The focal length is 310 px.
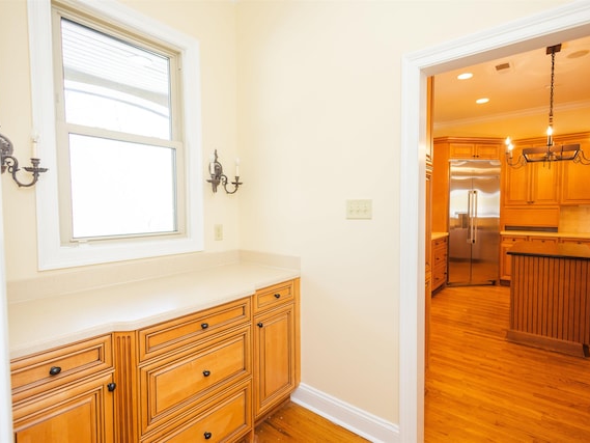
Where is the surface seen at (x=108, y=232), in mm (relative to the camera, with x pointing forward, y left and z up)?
(1866, 1096, -67)

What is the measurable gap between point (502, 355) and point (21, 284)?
3.52 metres

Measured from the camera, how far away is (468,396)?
2127 millimetres

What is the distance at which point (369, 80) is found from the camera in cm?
175

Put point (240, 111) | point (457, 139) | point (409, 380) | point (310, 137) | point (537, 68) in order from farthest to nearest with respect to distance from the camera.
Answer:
point (457, 139) → point (537, 68) → point (240, 111) → point (310, 137) → point (409, 380)

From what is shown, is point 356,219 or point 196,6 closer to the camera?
point 356,219

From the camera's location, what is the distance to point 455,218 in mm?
5148

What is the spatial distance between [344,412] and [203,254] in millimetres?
1396

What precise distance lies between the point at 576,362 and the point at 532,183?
3357mm

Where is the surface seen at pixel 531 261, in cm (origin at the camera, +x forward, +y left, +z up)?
(290, -232, -40)

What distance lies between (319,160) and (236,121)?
2.87ft

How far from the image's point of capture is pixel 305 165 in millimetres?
2067

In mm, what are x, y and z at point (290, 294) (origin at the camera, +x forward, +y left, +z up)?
(2060, 24, -486)

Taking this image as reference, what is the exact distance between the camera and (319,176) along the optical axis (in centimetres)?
200

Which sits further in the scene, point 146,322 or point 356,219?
point 356,219

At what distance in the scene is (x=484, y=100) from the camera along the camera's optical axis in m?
4.34

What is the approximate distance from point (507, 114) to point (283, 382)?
17.9ft

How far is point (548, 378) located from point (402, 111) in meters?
2.42

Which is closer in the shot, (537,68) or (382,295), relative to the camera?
(382,295)

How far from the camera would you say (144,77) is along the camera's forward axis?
2.03 meters

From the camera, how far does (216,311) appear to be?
157cm

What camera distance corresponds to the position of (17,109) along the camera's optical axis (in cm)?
149

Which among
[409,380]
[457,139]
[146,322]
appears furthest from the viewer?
[457,139]
